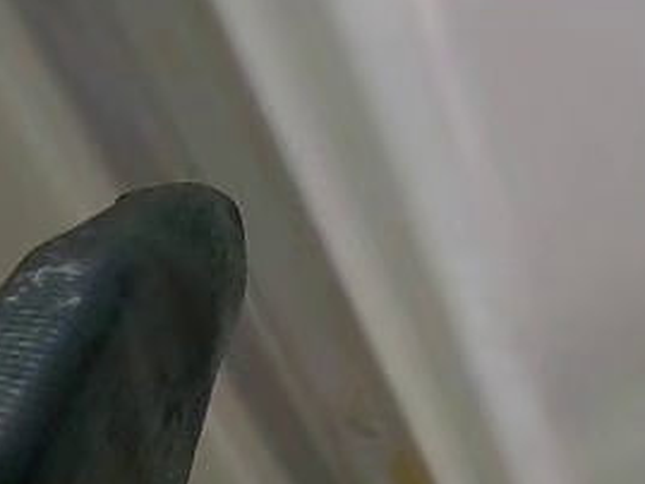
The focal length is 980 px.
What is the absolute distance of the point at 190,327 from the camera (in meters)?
0.09

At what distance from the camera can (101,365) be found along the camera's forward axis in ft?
0.23

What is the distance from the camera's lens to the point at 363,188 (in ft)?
0.67

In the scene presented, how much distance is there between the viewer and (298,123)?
0.20 m

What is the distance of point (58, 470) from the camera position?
0.214 feet

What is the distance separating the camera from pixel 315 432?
1.093ft

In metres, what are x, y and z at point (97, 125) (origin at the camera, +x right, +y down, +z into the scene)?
(-0.062, -0.033, 0.283)

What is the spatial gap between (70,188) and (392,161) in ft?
0.44

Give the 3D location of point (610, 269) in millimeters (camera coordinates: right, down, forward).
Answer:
(95, 10, 313)

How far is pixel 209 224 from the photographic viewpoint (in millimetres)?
96

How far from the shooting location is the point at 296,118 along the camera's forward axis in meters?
0.20

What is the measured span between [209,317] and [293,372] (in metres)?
0.22

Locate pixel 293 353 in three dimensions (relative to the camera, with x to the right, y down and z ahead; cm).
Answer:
(-0.8, 3.4, 30.6)

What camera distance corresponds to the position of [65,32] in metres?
0.26

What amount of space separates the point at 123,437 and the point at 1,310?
1.2cm

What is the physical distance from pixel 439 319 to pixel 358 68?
0.212 feet

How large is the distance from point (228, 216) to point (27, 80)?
19.0 centimetres

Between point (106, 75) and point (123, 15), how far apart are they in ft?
0.08
